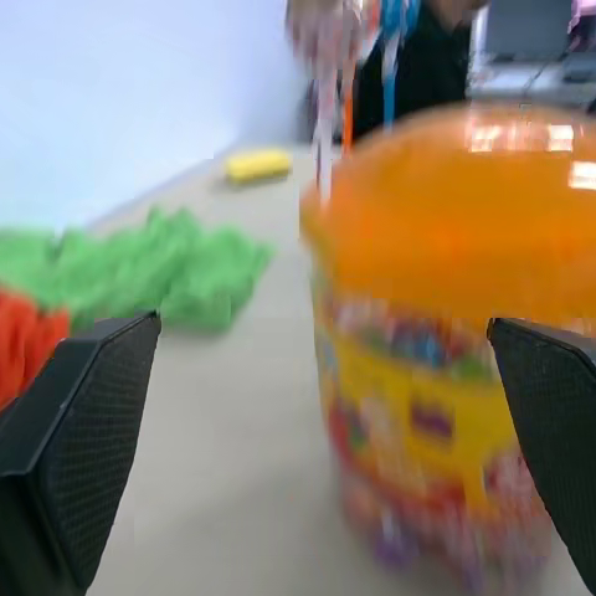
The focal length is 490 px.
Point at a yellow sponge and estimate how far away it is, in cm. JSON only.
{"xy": [247, 167], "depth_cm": 77.1}
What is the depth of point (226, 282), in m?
0.479
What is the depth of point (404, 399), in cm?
17.2
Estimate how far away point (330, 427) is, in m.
0.225
